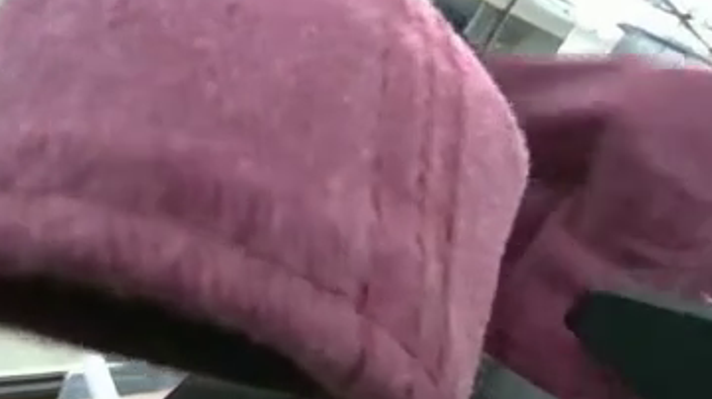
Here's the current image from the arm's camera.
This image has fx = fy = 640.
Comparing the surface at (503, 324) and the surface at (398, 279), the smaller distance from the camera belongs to the surface at (398, 279).
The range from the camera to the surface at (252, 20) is 6.4 centimetres.
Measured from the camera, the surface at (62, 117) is 5.9 centimetres away.
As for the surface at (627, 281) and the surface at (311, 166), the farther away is the surface at (627, 281).
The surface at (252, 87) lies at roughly 6.2 centimetres from the camera.
